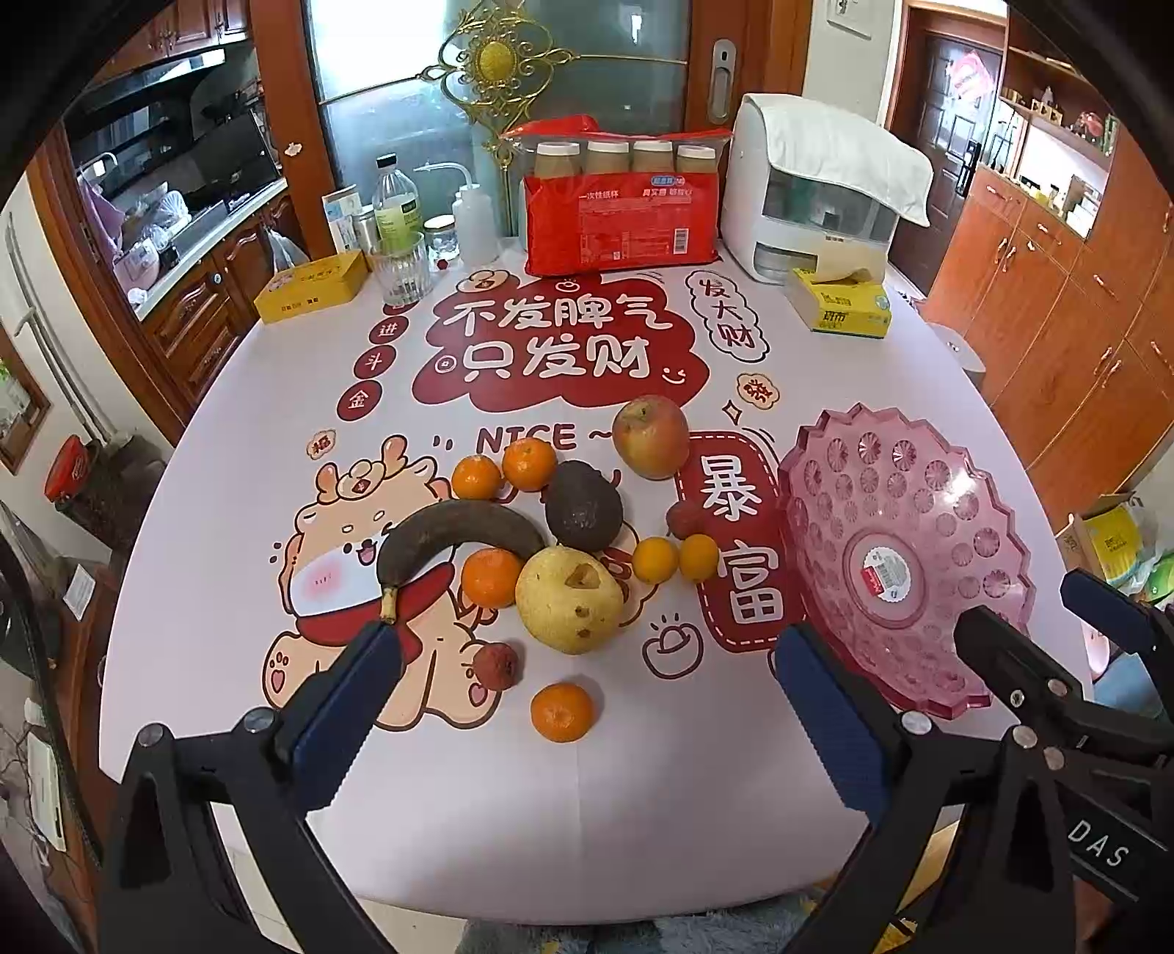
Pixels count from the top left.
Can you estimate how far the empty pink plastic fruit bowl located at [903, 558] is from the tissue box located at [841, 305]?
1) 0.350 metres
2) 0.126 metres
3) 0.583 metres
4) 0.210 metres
1
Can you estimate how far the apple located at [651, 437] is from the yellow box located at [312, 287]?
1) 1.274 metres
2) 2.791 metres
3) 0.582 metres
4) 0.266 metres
3
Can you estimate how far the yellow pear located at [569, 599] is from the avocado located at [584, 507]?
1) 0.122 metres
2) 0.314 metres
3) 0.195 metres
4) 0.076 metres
4
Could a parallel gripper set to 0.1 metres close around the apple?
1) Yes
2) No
1
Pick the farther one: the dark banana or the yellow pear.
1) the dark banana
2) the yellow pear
1
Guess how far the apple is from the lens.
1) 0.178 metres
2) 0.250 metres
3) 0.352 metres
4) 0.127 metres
3
